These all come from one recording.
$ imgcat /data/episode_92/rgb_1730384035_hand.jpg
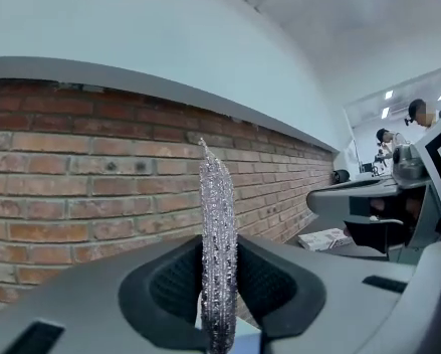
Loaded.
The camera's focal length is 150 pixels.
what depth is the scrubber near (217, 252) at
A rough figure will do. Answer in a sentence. In this image, the depth of the scrubber near (217, 252) is roughly 8 centimeters.
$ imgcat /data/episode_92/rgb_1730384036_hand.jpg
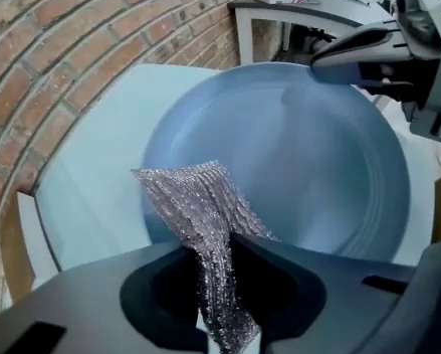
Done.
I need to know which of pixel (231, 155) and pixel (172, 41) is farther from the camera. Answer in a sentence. Depth comparison of pixel (231, 155) and pixel (172, 41): the farther is pixel (172, 41).
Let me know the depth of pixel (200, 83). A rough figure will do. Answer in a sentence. Seen from the camera, pixel (200, 83) lies at a depth of 15 centimeters.
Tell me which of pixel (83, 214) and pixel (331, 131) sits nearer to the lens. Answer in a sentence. Between pixel (83, 214) and pixel (331, 131), the lens is nearest to pixel (331, 131).
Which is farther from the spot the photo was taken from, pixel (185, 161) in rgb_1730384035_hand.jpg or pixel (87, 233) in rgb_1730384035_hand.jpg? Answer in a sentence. Between pixel (185, 161) in rgb_1730384035_hand.jpg and pixel (87, 233) in rgb_1730384035_hand.jpg, the one lying at greater depth is pixel (185, 161) in rgb_1730384035_hand.jpg.
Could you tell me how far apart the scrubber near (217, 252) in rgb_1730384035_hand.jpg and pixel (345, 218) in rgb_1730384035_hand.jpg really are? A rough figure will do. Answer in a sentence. From the scrubber near (217, 252) in rgb_1730384035_hand.jpg to pixel (345, 218) in rgb_1730384035_hand.jpg it is 15 centimeters.
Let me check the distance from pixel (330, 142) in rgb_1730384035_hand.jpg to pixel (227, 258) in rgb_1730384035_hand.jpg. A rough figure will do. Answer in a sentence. Pixel (227, 258) in rgb_1730384035_hand.jpg lies at a distance from pixel (330, 142) in rgb_1730384035_hand.jpg of about 197 centimeters.
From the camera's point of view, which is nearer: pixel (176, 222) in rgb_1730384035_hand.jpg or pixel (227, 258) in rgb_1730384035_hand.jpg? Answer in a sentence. Between pixel (176, 222) in rgb_1730384035_hand.jpg and pixel (227, 258) in rgb_1730384035_hand.jpg, the lens is nearest to pixel (227, 258) in rgb_1730384035_hand.jpg.
